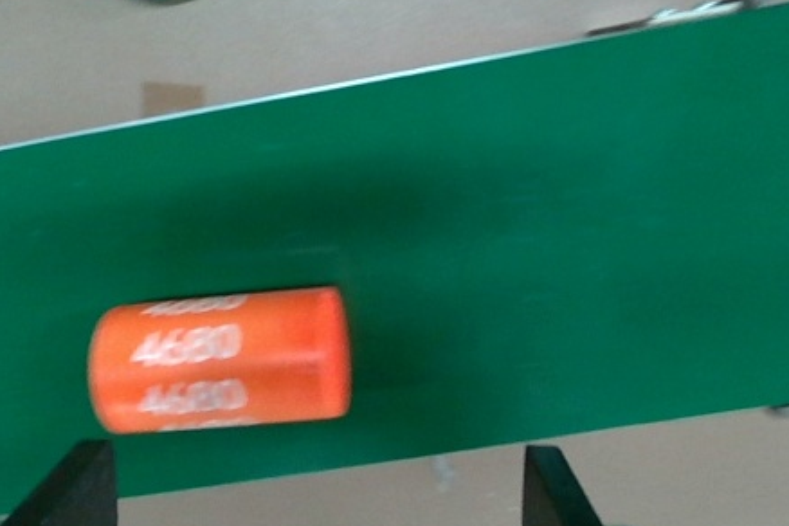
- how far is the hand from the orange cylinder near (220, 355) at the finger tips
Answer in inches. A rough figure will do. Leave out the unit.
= 3
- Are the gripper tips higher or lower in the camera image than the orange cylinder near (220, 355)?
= lower
